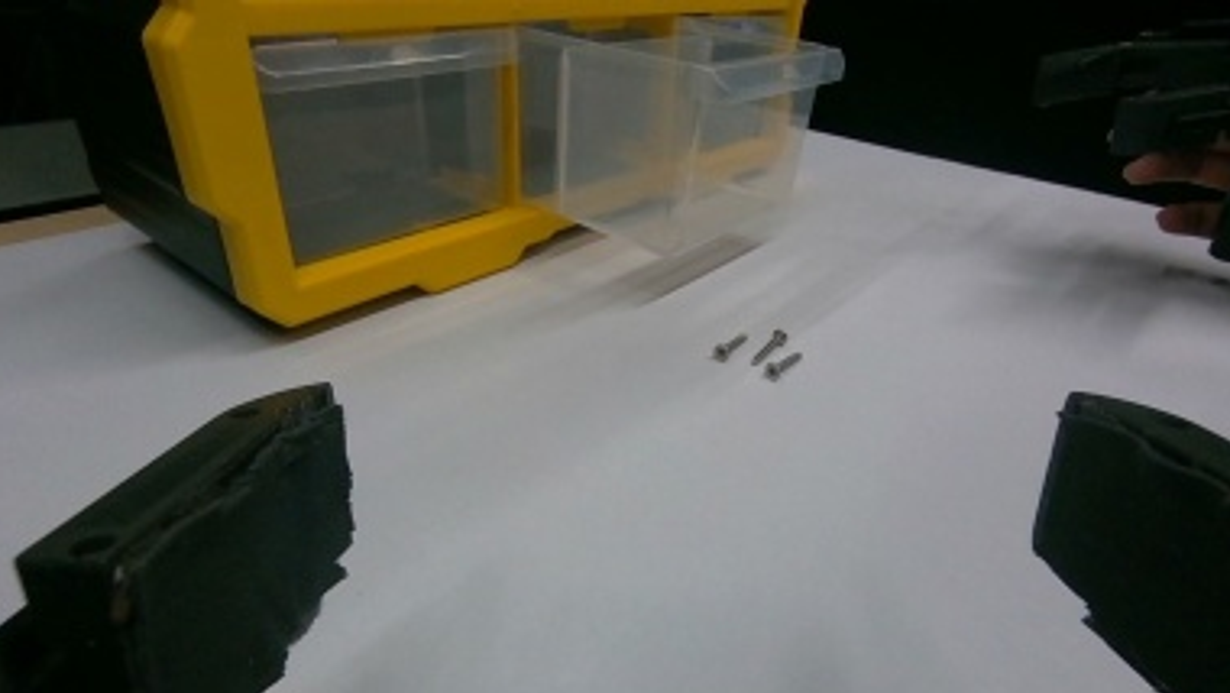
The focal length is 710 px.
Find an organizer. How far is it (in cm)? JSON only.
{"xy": [344, 147], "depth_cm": 27.1}
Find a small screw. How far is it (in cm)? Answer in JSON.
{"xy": [784, 364], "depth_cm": 28.5}
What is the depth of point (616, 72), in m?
0.286
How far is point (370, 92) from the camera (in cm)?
26.9
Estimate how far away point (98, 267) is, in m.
0.319
